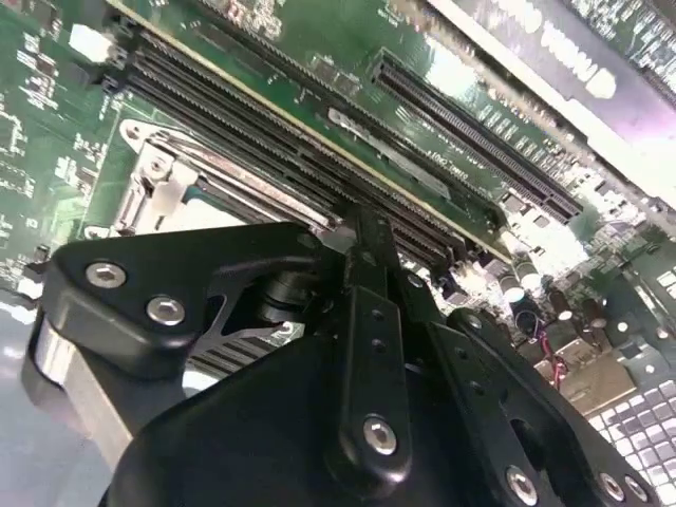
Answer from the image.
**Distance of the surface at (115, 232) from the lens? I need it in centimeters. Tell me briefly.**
About 17.7cm.

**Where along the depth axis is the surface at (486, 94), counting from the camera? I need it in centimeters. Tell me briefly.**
About 13.7cm.

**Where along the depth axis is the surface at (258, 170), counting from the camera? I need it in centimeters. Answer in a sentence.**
The surface at (258, 170) sits about 15.7cm away.

